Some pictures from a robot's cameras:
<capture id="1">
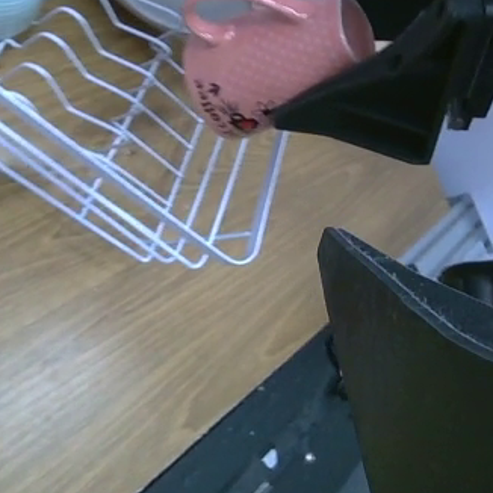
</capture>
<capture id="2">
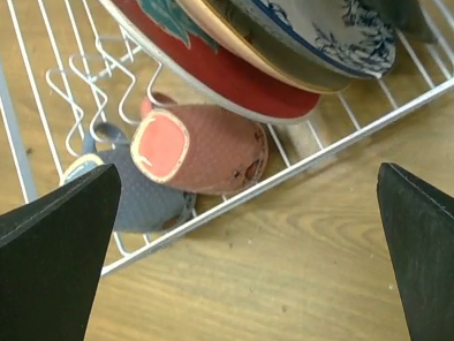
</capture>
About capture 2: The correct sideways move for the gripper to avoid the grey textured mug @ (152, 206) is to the right.
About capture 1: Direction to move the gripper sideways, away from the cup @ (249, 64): left.
